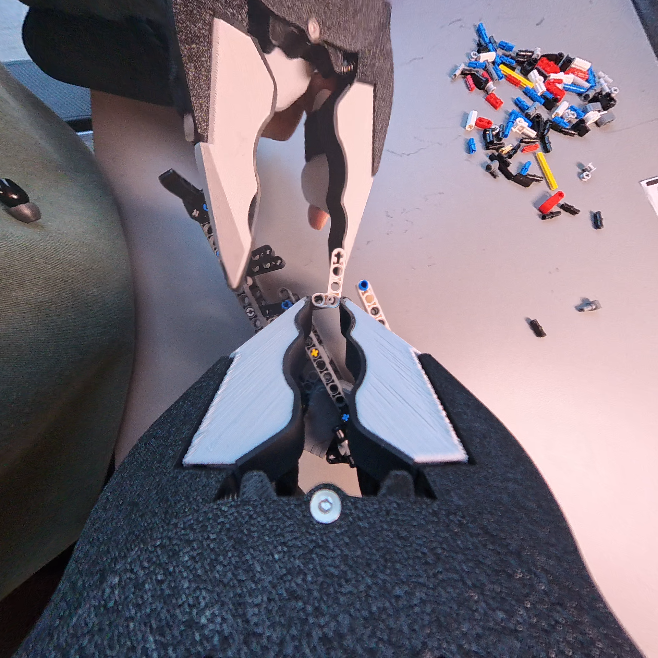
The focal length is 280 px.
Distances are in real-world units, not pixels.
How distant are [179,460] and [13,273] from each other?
0.163m

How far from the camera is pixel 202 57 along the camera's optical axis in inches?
3.98

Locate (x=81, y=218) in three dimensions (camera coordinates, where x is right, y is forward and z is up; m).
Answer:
(-0.167, 0.186, 0.074)

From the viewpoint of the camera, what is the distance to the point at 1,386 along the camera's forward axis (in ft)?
0.414

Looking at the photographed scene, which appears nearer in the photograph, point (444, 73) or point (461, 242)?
point (461, 242)

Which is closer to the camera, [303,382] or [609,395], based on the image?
[303,382]

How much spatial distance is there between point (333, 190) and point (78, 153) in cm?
20.8

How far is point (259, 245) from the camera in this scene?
239mm

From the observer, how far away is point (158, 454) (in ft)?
0.212

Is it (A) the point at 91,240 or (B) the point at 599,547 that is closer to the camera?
(A) the point at 91,240

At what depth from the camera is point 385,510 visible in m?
0.051

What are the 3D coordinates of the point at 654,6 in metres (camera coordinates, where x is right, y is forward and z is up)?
(0.365, 0.310, 0.361)

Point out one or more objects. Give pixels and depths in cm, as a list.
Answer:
- pale grey table (463, 320): 23.7 cm

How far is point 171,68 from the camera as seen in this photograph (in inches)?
9.55

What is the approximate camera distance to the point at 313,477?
0.209 meters

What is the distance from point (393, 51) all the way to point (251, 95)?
0.268 meters

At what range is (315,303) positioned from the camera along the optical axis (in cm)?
14.7

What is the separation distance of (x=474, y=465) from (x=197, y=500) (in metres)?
0.060
